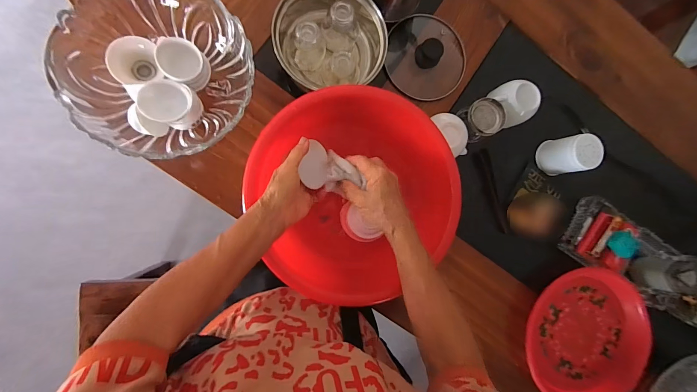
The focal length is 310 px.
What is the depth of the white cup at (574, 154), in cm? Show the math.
Edges: (535, 160), (604, 149)
True size ≈ 13.0 cm
Apparent size = √((604 - 535)² + (160 - 149)²) = 70 px
Distance from the camera = focal length × true size / apparent size = 310 × 13.0 / 70 = 57.6 cm
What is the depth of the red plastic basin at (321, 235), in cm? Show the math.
Edges: (351, 85), (351, 306)
True size ≈ 34.1 cm
Apparent size = 306 - 85 = 221 px
Distance from the camera = focal length × true size / apparent size = 310 × 34.1 / 221 = 47.8 cm
